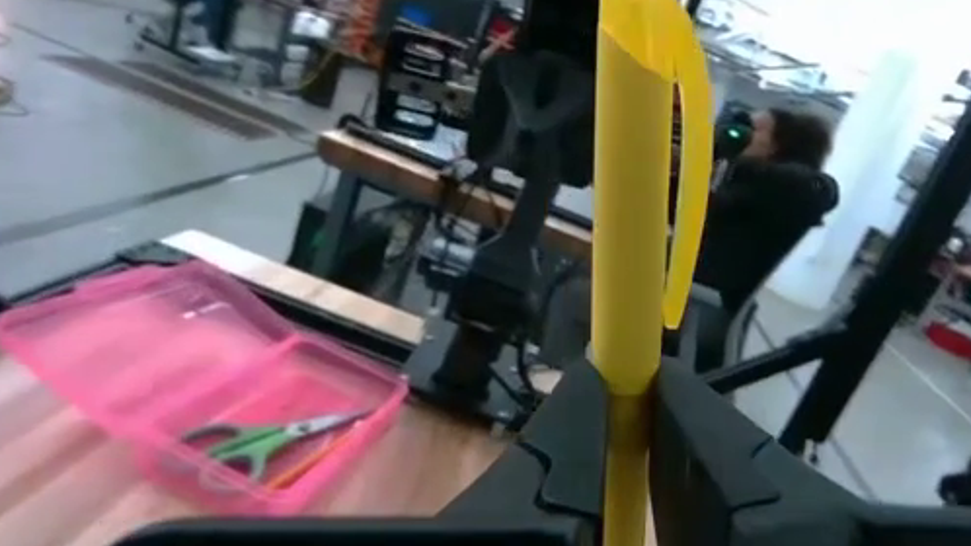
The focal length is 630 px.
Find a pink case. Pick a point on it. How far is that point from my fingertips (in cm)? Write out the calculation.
Where the fingertips would meet: at (629, 393), depth ≈ 11.0 cm
Pink case: at (158, 346), depth ≈ 54.5 cm
Forward = object depth − fingertip depth = 54.5 − 11.0 = 43.5 cm
Right of the fingertips ≈ -36.9 cm
Down from the fingertips ≈ 3.5 cm
Straight-line distance = √(forward² + right² + down²) = √(43.5² + (-36.9)² + 3.5²) = 57.1 cm
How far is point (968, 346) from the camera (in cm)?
575.4
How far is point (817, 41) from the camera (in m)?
4.83
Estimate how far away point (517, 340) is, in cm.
65.5
